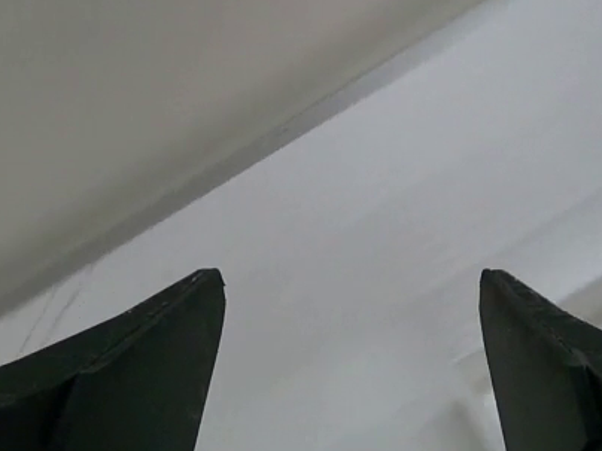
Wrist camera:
**The point at 105,237 is how far from the camera (m)? Roughly is fine. Answer in JSON.**
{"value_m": 0.50}

**The point at 412,84 is how far from the camera (m)? Roughly is fine. Answer in JSON.**
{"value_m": 0.43}

**The point at 213,430 is how far from the camera (m)? Roughly is fine. Answer in JSON.**
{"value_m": 0.40}

**The point at 203,161 is how far from the camera (m)? Roughly is fine. Answer in JSON.**
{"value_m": 0.48}

**The point at 429,6 is how far from the camera (m)? Roughly is fine. Answer in JSON.**
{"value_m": 0.43}

**The point at 66,164 is how far from the camera (m)? Roughly is fine. Answer in JSON.**
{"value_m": 0.43}

**From the camera, how far is the point at 423,133 (m)? Roughly is fine. Answer in JSON.**
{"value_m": 0.41}

**I want to know how far the point at 423,133 is from the point at 105,237. In m, please. Roughly is fine. Answer in JSON.**
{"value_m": 0.27}

